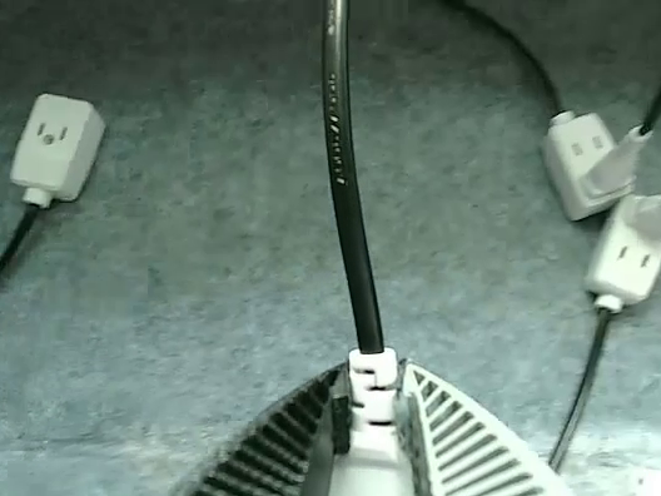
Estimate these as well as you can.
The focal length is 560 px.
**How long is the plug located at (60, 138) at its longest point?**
around 5.7 cm

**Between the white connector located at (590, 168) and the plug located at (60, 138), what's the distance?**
around 26.9 cm

